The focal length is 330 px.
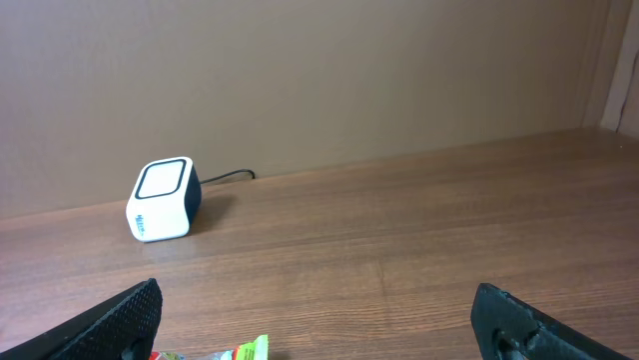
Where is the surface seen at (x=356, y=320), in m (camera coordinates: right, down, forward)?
(0.038, 0.132, 0.301)

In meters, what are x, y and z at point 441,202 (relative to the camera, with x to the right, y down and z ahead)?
(0.175, 0.033, 0.452)

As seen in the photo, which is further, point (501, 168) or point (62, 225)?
point (62, 225)

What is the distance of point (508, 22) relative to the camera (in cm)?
51.4

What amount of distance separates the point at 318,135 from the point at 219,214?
0.729 feet

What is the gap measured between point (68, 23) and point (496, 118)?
0.737 m

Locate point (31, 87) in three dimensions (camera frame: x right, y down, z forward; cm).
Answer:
(-49.0, -15.7, 55.1)

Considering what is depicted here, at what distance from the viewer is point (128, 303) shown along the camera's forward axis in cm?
7.9

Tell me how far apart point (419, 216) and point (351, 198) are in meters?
0.112

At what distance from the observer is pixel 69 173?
2.048 feet

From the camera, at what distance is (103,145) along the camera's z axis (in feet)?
1.968

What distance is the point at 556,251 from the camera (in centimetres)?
33.6

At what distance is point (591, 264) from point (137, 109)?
0.673 meters

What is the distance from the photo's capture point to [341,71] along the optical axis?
1.789ft

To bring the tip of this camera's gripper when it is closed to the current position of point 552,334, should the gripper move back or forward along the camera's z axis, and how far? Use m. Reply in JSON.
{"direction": "back", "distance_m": 0.030}

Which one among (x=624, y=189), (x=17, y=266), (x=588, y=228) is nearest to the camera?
(x=588, y=228)

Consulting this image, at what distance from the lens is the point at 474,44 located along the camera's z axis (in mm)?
528

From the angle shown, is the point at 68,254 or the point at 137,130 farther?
the point at 137,130

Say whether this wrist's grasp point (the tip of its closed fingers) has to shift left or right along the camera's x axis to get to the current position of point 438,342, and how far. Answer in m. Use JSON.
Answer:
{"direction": "right", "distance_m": 0.102}

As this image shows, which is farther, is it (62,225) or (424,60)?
(62,225)

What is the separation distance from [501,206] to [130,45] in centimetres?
61.0

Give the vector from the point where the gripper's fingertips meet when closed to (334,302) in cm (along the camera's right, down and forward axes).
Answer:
(1.9, 8.9, 23.1)

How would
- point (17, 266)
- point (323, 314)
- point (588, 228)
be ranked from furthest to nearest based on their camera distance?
point (17, 266) > point (588, 228) > point (323, 314)

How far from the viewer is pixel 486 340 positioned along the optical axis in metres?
0.087

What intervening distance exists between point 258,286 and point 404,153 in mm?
380

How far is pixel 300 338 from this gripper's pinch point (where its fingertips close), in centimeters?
22.8

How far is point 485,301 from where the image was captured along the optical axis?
0.288 feet
